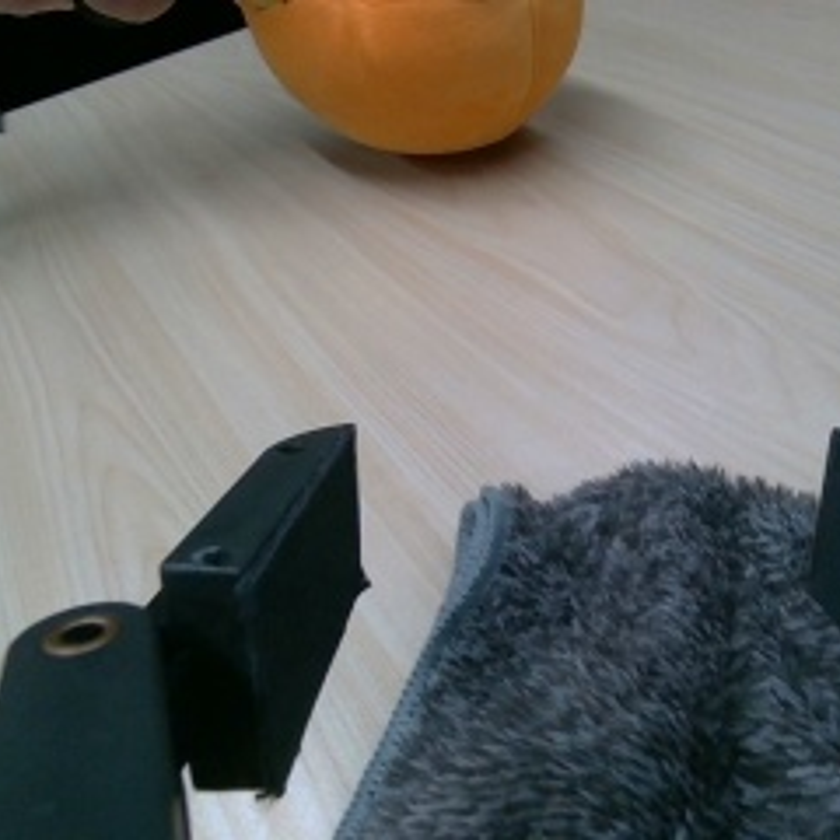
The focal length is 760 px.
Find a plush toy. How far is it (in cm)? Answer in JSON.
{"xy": [421, 64], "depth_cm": 29.2}
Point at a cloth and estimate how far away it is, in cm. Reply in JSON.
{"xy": [649, 719], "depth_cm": 11.7}
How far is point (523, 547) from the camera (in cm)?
16.1
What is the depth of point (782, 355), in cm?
22.8
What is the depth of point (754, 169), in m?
0.304
